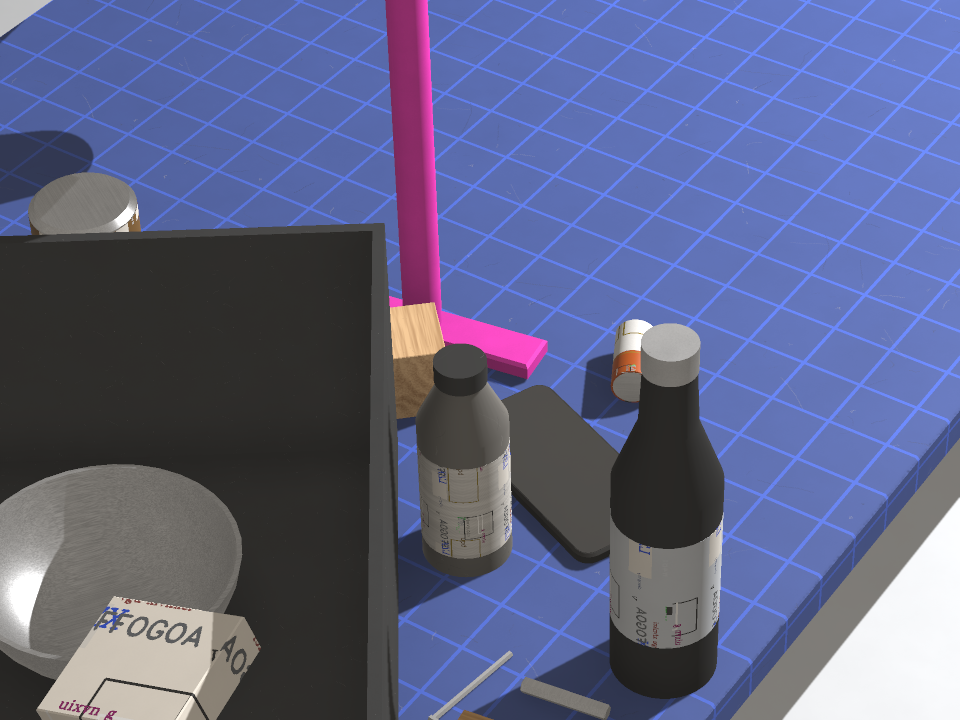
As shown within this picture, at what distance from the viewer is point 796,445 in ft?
5.523

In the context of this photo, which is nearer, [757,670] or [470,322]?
[757,670]

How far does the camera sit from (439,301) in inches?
68.86

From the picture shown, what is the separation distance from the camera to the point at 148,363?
1638mm

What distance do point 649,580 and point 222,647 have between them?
0.751ft

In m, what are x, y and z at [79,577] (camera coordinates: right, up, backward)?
(-0.230, -0.125, -1.600)

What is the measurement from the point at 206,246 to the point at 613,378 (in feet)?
0.911

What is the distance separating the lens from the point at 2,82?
2000 millimetres

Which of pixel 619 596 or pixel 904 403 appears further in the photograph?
pixel 904 403

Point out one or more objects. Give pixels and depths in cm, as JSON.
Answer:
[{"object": "phone", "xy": [561, 471], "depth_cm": 165.9}, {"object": "bottle", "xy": [464, 467], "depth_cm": 154.9}]

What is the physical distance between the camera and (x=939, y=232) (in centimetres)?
183.8

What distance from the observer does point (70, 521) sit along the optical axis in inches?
63.08

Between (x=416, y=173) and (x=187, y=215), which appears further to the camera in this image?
(x=187, y=215)

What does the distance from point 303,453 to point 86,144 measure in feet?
1.207

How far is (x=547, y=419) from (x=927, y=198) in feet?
1.125

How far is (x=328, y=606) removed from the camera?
1.586 meters

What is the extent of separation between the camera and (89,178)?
67.08 inches

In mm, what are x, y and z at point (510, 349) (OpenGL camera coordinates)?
(19, 7, -1740)
